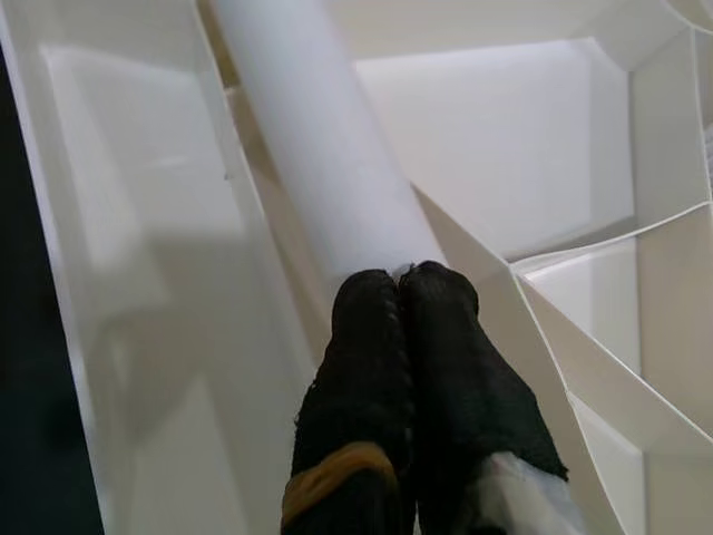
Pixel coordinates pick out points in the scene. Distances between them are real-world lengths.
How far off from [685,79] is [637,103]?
2.3 centimetres

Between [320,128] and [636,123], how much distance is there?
21.1cm

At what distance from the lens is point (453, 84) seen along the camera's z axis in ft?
0.722

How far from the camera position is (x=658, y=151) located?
228mm

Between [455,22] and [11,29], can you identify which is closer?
[11,29]

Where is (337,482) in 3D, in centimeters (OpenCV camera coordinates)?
(-0.2, 2.6, 5.3)

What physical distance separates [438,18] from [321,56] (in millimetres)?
112

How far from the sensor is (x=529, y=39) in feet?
0.789

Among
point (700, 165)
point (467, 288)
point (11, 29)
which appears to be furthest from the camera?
point (700, 165)

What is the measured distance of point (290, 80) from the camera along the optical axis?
0.401 feet

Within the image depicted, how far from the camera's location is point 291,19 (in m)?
0.126

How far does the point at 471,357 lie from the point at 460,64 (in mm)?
201

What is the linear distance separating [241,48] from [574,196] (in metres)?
0.168

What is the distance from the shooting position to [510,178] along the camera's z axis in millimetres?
211

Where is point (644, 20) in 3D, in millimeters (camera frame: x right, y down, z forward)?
(156, -131, 244)

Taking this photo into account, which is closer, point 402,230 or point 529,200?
point 402,230

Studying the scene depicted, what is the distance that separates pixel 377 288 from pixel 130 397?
10.0cm

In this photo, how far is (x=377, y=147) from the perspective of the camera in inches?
4.55

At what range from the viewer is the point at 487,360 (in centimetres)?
6.3

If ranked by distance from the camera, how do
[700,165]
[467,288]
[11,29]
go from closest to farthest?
1. [467,288]
2. [11,29]
3. [700,165]

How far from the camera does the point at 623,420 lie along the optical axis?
18.8 centimetres

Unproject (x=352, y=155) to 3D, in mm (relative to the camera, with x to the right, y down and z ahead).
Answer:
(-1, -27, 113)
